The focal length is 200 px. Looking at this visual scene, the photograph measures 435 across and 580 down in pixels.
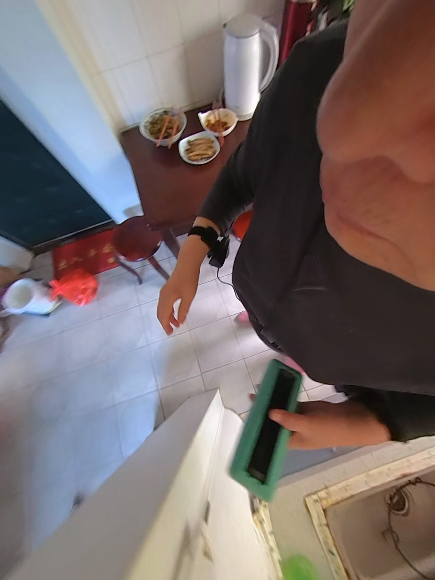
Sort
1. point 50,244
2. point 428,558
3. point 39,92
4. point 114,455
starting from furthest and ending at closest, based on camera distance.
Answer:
point 50,244 > point 114,455 > point 39,92 > point 428,558

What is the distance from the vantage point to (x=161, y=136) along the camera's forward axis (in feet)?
2.814

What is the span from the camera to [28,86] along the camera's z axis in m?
0.776

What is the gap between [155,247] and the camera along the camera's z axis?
1.142 metres

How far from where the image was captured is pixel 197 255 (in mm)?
411

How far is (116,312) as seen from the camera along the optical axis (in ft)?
4.936

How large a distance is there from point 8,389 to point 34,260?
37.65 inches

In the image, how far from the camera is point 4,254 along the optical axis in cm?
141.7

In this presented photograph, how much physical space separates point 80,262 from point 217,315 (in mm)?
1153

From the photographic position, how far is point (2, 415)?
1.353m

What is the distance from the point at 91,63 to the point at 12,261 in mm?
1438

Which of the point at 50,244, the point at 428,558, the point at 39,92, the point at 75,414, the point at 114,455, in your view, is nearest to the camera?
the point at 428,558

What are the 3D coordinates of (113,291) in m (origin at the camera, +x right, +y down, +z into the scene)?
(-0.813, 0.015, 1.565)

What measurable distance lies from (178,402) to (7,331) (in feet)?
4.567

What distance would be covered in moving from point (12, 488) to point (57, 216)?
1722 millimetres

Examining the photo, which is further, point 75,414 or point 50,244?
point 50,244

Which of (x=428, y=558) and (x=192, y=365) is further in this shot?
(x=192, y=365)

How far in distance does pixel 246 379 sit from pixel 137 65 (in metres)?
1.651

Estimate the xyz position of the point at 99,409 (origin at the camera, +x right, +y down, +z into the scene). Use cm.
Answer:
(-76.9, 77.3, 130.6)

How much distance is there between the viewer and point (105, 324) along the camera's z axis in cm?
147.2

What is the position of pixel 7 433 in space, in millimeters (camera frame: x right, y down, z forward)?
(-1375, 942, 1315)

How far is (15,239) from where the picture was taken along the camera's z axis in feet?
4.694
